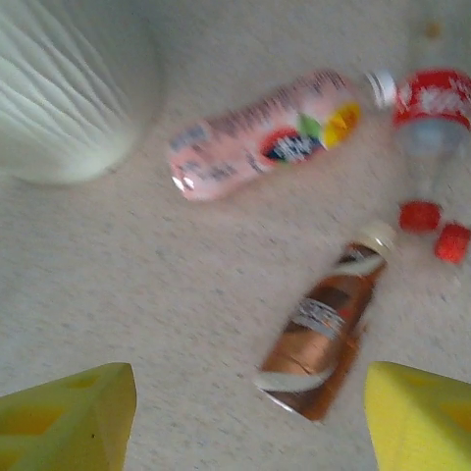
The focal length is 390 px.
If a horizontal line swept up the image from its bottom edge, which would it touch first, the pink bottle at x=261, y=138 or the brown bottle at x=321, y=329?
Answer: The brown bottle
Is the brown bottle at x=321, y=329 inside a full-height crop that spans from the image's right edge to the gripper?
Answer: Yes
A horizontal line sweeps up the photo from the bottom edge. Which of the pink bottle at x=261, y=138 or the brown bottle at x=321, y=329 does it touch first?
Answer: The brown bottle
